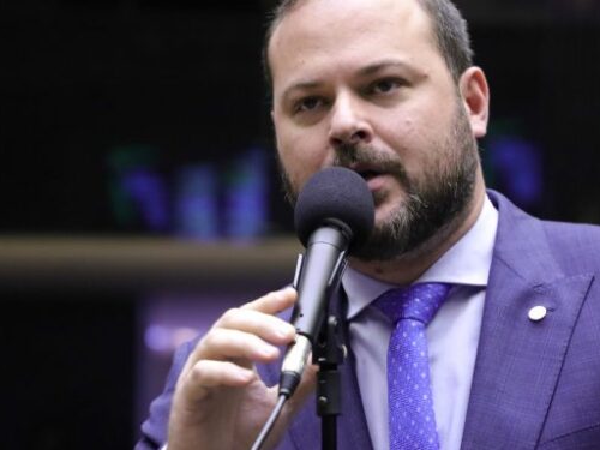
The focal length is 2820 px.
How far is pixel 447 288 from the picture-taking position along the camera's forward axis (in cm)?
466

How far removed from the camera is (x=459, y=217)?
4.69 metres

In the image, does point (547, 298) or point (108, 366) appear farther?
point (108, 366)

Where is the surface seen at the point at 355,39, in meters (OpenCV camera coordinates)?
(0.09, -0.30, 4.57)

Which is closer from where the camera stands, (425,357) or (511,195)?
(425,357)

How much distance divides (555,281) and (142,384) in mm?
9422

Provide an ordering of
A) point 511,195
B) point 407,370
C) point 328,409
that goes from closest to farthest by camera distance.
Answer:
point 328,409
point 407,370
point 511,195

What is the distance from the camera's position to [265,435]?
346 centimetres

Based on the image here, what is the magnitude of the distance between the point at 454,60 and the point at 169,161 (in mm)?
8235

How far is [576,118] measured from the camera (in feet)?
41.6

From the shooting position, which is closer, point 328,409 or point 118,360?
point 328,409

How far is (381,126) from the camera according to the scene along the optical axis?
444 centimetres

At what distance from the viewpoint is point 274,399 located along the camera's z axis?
4.22 metres

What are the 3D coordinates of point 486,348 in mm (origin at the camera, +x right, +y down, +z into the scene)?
(295, 195, 4449)

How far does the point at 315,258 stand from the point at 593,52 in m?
9.22

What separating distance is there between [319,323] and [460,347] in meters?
1.06

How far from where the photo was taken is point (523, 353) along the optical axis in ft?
14.4

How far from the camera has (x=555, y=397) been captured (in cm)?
428

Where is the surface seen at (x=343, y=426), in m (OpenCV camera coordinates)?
(0.07, 0.32, 4.48)

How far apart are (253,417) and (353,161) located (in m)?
0.47

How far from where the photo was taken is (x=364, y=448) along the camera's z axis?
4429 millimetres

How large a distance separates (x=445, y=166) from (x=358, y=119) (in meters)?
0.25

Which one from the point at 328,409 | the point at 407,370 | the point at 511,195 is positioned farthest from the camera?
the point at 511,195
